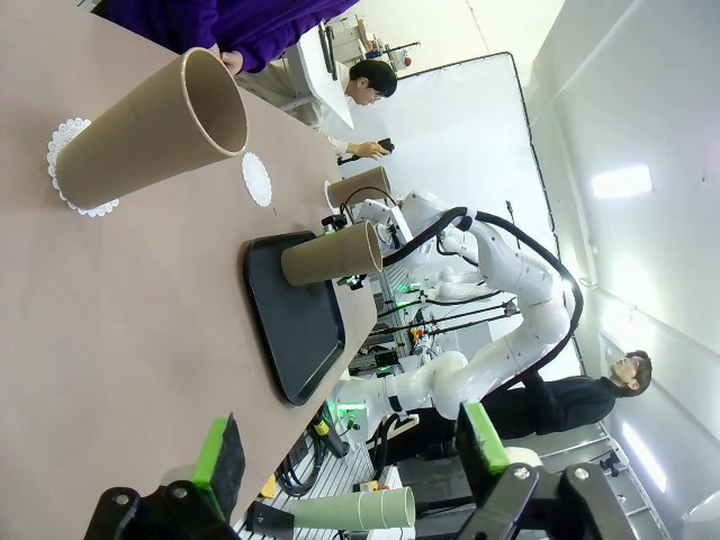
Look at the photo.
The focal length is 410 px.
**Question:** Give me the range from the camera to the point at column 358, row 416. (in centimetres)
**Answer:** 106.4 centimetres

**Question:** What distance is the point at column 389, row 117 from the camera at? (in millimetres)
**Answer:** 3257 millimetres

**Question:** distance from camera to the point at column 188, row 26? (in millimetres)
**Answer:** 579 millimetres

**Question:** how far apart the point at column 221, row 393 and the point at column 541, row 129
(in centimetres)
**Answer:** 443.8 centimetres

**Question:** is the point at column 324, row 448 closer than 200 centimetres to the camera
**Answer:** Yes

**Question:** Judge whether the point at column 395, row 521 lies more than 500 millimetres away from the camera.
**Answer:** Yes

